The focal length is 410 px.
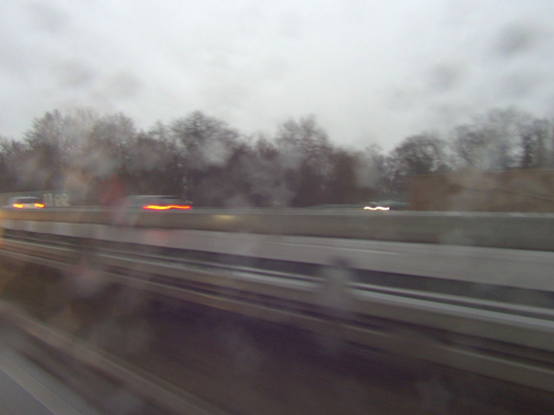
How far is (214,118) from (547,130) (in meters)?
50.5

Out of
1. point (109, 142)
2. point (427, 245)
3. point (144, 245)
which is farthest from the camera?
point (109, 142)

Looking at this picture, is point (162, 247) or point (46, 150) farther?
point (46, 150)

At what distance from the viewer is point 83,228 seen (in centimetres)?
594

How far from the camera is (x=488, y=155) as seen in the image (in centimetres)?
6495

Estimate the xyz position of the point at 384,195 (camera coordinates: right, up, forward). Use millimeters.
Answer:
(716, 77, 2737)

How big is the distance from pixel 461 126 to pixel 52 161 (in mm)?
67708

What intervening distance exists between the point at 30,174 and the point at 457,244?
62.4 meters

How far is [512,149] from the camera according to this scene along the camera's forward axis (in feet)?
207

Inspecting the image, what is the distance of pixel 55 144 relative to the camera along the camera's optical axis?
55.8 m

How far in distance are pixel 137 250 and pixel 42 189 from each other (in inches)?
2041

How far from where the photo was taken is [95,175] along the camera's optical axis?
48.3 metres

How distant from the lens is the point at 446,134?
245 feet

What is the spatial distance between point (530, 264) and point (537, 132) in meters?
73.7

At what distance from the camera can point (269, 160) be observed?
177 feet

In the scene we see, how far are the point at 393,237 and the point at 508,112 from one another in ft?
231

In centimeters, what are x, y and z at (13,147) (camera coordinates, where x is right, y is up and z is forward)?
(-4443, 988, 6726)

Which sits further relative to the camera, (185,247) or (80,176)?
(80,176)

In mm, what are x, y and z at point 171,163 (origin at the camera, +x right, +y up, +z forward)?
(-14871, 6008, 56626)

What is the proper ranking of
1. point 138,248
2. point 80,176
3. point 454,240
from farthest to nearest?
point 80,176, point 138,248, point 454,240

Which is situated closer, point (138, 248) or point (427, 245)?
point (427, 245)

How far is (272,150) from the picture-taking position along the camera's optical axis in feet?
177

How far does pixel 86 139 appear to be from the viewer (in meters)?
53.1
